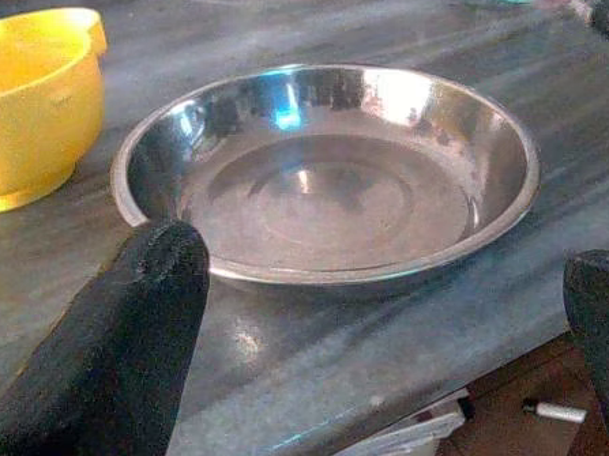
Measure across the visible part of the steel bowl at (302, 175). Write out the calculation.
Real size: about 15.2 cm
Endpoints: (113, 163), (535, 190)
Size in pixels = sqrt((535 - 113)^2 + (190 - 163)^2) = 423 px
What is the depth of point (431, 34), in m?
0.404
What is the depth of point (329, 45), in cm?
38.5
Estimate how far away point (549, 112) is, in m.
0.300
